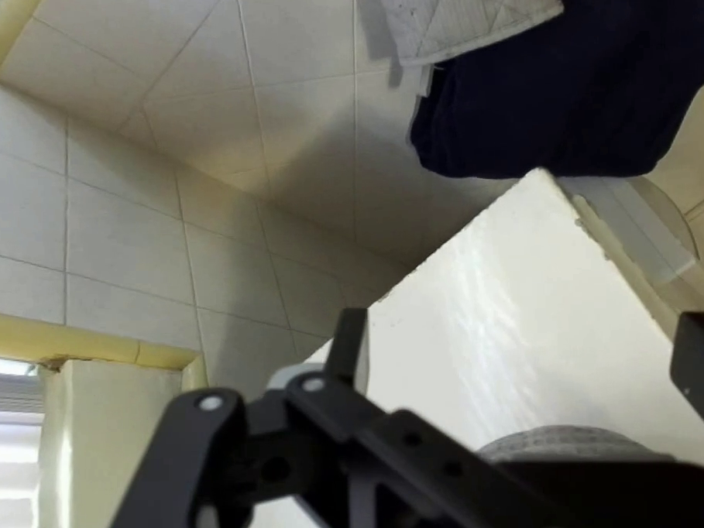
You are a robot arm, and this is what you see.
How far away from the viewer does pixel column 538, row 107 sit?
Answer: 57.7 centimetres.
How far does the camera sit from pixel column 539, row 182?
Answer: 28.4 centimetres.
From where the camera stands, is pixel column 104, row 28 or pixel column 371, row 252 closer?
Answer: Pixel column 104, row 28.
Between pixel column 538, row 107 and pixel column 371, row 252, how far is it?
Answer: 34.5 centimetres.
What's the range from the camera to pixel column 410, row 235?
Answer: 84.7 centimetres.
